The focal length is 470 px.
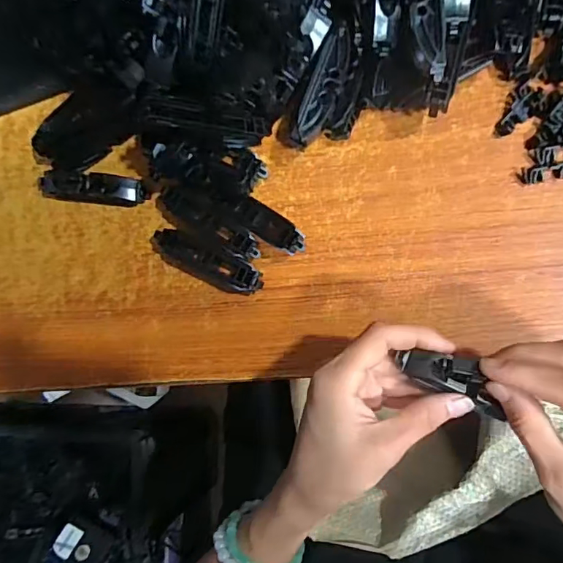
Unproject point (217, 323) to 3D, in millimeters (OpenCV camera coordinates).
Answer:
(-45, 33, 347)

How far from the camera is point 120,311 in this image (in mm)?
364

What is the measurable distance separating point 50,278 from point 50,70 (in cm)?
14.6

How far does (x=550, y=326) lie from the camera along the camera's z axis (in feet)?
0.971

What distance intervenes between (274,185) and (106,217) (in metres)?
0.129

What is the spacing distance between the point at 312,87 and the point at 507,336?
202mm

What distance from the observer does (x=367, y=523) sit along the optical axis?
372 millimetres

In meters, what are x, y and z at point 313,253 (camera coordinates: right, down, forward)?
(0.024, -0.017, 0.340)

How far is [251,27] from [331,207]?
0.115 metres

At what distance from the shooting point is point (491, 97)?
1.076 feet

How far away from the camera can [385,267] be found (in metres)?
0.327

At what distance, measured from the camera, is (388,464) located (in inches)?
9.13

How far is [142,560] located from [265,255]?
0.536 meters

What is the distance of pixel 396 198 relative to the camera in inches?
13.08

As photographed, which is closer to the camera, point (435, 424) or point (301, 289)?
point (435, 424)

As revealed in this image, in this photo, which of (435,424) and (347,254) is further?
(347,254)

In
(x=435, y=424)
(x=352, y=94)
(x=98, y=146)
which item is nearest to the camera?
(x=435, y=424)

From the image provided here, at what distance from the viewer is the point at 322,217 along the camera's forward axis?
342mm

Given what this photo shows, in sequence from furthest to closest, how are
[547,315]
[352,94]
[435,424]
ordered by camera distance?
[352,94] > [547,315] > [435,424]

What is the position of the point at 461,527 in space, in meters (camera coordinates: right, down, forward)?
(0.141, 0.192, 0.333)

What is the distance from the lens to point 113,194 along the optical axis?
1.197 feet

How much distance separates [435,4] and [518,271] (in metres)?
0.162
